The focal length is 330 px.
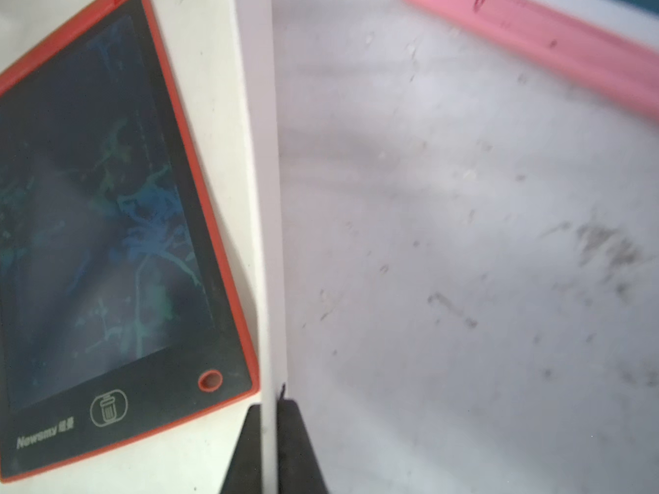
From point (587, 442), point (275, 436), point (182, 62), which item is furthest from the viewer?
point (182, 62)

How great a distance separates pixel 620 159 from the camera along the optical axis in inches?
5.01

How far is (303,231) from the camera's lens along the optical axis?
0.141m

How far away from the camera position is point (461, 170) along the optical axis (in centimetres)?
13.5

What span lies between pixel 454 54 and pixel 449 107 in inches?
0.81

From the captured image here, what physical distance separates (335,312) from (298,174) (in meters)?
0.056

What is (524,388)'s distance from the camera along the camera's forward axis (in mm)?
125

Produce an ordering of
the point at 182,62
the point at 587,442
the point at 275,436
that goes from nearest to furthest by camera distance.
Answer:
1. the point at 275,436
2. the point at 587,442
3. the point at 182,62

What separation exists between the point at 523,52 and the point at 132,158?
167 millimetres

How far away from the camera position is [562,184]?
12.9 cm

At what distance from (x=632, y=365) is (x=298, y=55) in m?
0.158

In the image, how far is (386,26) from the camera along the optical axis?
145mm

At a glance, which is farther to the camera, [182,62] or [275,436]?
[182,62]

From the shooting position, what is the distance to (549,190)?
12.9 centimetres

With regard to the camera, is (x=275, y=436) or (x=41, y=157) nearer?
(x=275, y=436)

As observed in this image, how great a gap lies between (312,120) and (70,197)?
0.128 m

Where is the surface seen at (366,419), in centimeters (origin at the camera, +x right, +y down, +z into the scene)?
(1.2, 6.0, 13.2)

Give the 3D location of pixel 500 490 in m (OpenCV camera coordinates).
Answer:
(0.053, 0.074, 0.123)

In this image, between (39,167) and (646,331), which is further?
(39,167)

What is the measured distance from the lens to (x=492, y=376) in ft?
0.416

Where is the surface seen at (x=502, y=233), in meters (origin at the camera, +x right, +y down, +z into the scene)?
(0.059, -0.005, 0.130)

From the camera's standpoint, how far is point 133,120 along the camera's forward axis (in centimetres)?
14.6

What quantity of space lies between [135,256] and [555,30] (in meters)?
0.185
